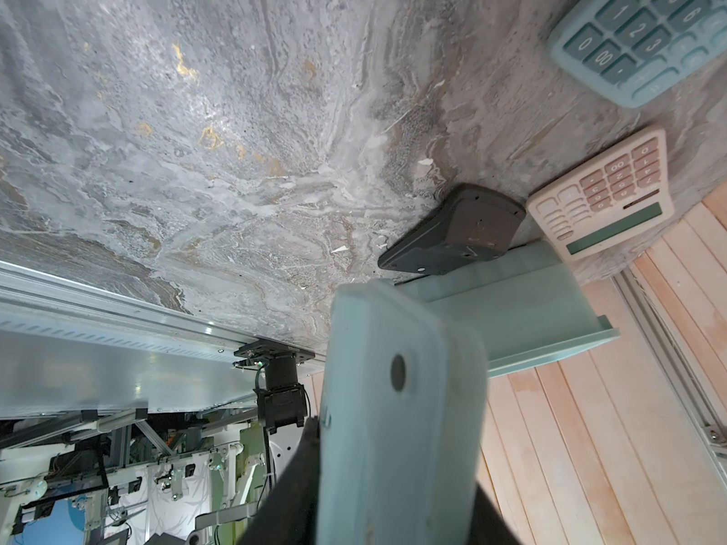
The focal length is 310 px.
Input: Tell which is farther away: the spot at pixel 532,264 or the spot at pixel 178,288.
Output: spot at pixel 532,264
Input: Can you measure the spot at pixel 532,264 to the spot at pixel 544,435? In cm, please. Roughly is fine.
Output: 51
Input: How far are the spot at pixel 461,270 and the spot at pixel 629,120 from each other? In cm, please. Roughly is fine.
Output: 23
Input: 15 centimeters — is the spot at pixel 629,120 closer than that to the camera? Write 1 for yes and 0 for no.
Output: 0
Input: Could you tell me how far apart the spot at pixel 548,500 and the spot at pixel 439,263 really are? In cm, please. Roughly is fine.
Output: 66
